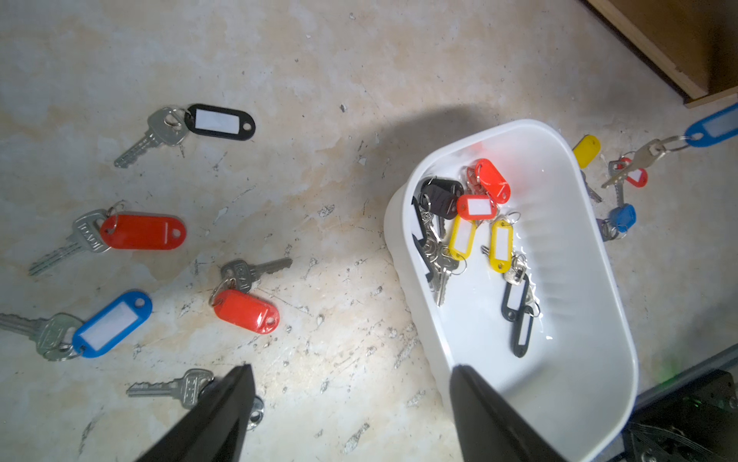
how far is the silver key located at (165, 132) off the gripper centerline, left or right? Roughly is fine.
Left: 14 centimeters.
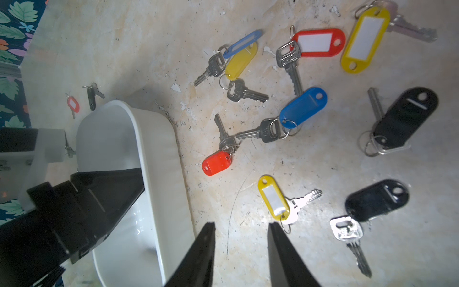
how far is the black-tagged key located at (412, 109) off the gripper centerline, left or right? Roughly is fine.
Right: 14 centimeters.
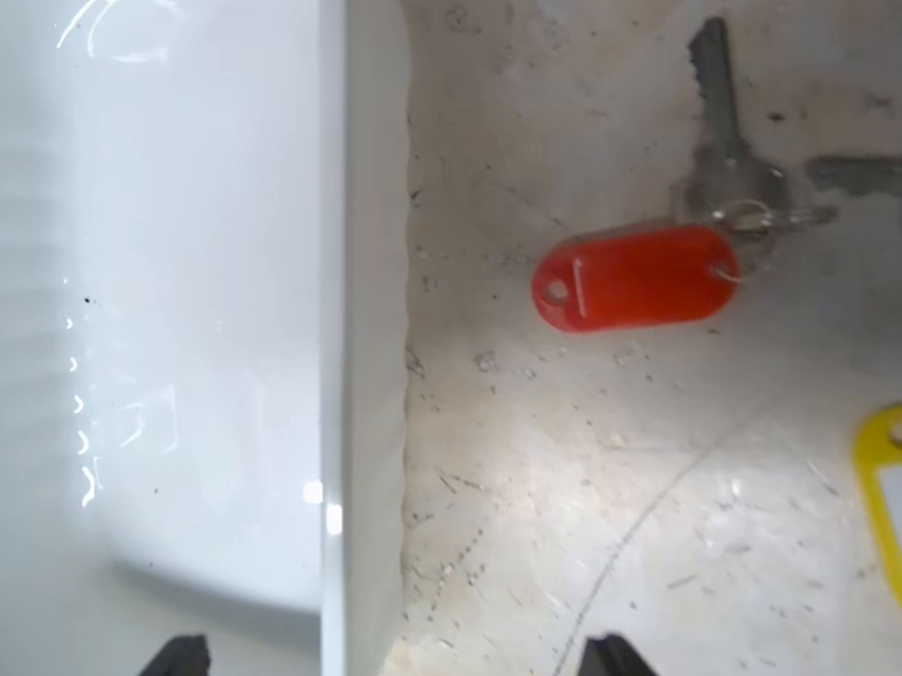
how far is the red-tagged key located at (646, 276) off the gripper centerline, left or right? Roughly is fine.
Right: 7 centimeters.
